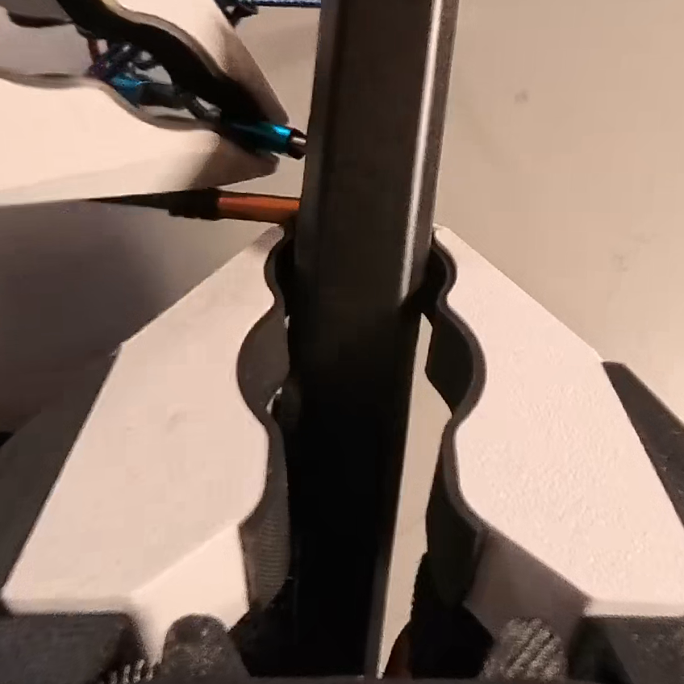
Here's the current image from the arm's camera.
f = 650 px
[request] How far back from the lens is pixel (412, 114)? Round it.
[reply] Maybe 11 cm.
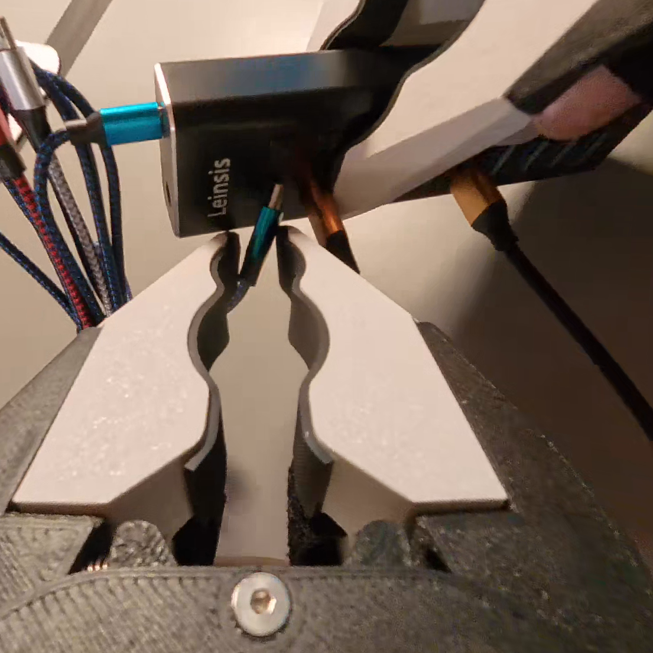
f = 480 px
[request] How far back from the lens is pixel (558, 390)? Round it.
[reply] Maybe 19 cm.
